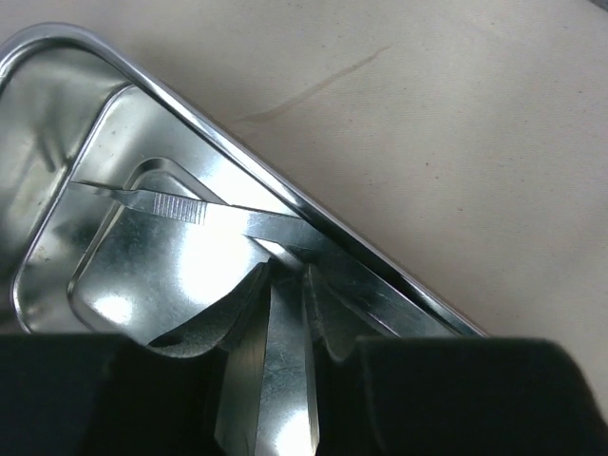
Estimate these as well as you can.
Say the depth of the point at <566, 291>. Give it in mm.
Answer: Maybe 135 millimeters.
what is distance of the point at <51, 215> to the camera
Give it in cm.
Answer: It's 16.8 centimeters away.
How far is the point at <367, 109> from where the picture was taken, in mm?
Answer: Roughly 135 millimeters.
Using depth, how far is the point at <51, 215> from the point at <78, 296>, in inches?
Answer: About 1.6 inches.
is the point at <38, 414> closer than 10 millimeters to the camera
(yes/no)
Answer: no
